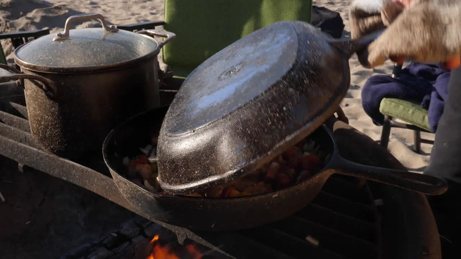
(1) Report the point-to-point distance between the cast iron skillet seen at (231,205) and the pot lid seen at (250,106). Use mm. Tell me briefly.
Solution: Approximately 128 mm.
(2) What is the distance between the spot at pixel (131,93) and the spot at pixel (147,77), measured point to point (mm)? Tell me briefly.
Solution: It's about 36 mm.
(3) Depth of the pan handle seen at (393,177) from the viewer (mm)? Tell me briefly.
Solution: Its depth is about 668 mm.
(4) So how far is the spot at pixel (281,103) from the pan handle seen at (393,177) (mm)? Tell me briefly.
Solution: I'd say 168 mm.
